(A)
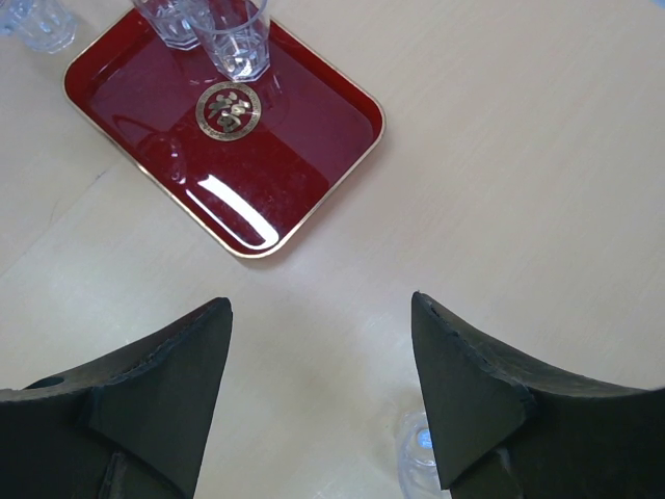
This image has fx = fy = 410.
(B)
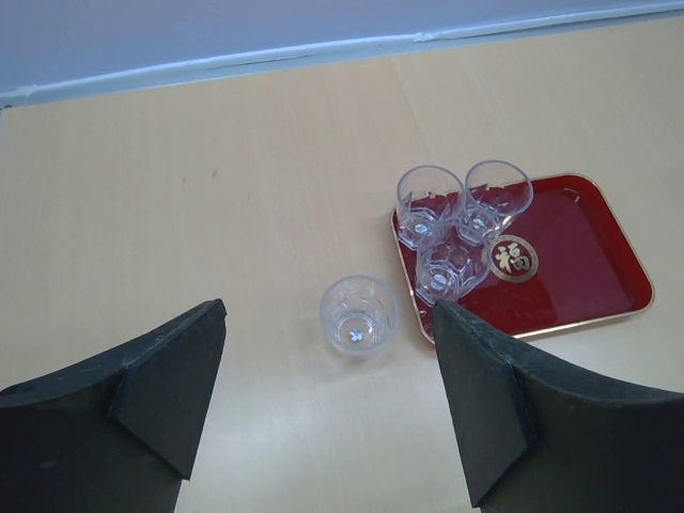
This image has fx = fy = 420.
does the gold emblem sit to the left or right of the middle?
right
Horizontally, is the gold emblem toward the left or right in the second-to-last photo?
left
